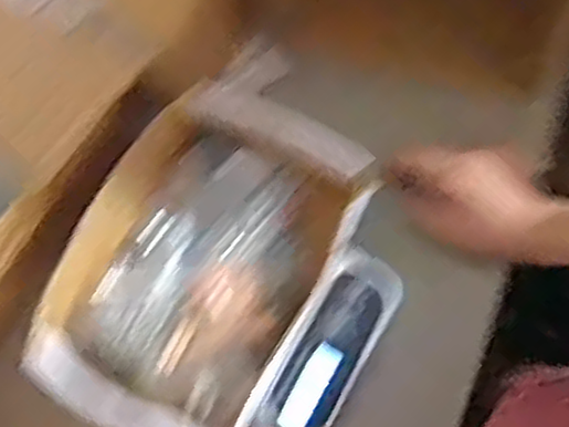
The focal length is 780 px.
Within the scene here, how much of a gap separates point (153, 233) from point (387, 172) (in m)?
0.19

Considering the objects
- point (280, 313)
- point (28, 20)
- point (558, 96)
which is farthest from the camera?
point (558, 96)

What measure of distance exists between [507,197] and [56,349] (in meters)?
0.34

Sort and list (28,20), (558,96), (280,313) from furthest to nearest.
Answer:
(558,96), (28,20), (280,313)

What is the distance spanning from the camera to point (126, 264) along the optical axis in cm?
57.5

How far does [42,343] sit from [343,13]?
1.436 feet

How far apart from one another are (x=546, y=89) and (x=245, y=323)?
388 millimetres

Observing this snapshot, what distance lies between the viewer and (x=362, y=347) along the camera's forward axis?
617mm

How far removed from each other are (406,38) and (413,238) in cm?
21.3

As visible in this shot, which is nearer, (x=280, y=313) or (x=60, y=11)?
(x=280, y=313)

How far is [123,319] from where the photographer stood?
0.56 meters

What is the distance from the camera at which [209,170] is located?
643 mm

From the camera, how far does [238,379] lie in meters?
0.58

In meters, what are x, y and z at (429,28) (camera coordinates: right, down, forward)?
(0.141, -0.181, 0.753)

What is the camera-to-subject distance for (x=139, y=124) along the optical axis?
2.220ft

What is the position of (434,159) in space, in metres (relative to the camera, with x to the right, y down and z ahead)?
(0.117, -0.042, 0.608)

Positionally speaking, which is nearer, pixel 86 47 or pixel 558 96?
pixel 86 47

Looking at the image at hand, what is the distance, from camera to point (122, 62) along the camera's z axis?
2.168 ft

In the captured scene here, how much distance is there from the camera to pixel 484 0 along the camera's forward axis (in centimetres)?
70.7

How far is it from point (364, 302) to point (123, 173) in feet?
0.69

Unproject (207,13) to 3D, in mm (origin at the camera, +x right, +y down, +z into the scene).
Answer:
(-66, -172, 660)

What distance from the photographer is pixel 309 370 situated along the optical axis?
0.60m

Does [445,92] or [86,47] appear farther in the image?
[445,92]
